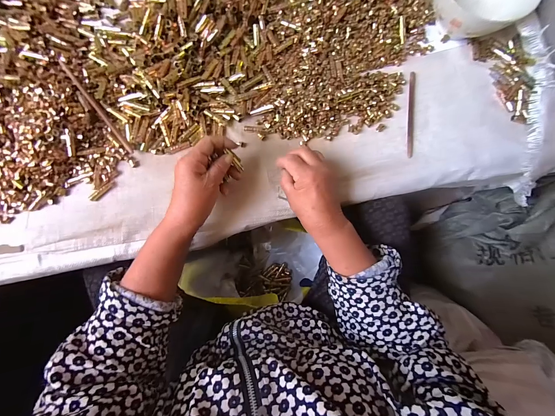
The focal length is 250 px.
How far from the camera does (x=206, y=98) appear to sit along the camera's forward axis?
1.318ft

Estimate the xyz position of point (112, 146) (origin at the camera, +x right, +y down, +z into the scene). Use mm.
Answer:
(-266, -99, 400)

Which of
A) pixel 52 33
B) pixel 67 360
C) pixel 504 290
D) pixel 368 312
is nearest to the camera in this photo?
pixel 67 360

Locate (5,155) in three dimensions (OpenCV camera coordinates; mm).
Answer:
(-417, -81, 383)

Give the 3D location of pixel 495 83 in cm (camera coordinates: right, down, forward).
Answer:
(35.6, -20.4, 40.7)

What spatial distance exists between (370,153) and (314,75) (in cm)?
15.9

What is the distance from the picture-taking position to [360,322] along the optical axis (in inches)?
12.90

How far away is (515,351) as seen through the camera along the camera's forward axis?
1.465 ft

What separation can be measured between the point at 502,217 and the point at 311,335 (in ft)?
1.729

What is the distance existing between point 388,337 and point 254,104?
387mm

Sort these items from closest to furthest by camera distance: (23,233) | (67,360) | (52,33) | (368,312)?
(67,360), (368,312), (23,233), (52,33)

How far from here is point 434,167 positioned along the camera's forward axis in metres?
0.380

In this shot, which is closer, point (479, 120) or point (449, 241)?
point (479, 120)

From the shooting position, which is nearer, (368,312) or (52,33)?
(368,312)

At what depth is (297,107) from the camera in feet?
1.316

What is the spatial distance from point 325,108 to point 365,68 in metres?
0.101

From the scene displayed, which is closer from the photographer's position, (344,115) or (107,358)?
(107,358)

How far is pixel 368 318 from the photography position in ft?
1.044

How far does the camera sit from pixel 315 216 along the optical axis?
0.328 meters

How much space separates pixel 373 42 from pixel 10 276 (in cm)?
67.8

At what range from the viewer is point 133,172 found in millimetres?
397

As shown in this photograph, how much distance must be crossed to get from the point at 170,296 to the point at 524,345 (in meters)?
0.604

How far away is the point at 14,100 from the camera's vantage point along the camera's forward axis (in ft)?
1.317
